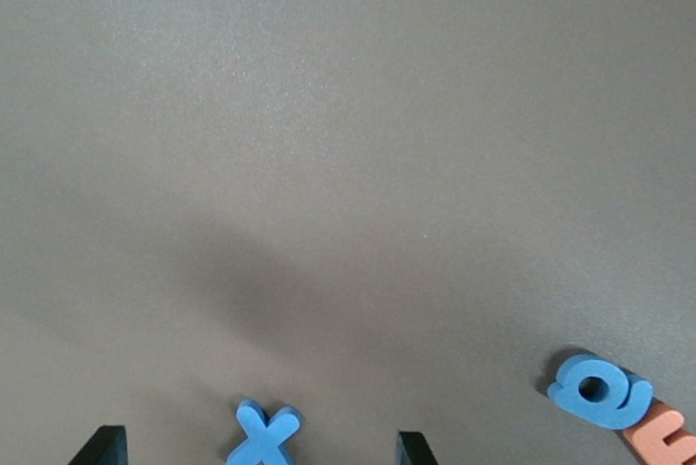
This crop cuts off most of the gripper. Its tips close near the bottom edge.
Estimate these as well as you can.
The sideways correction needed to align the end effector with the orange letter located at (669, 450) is 15 centimetres right.
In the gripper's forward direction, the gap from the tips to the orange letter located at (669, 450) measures 3 centimetres.
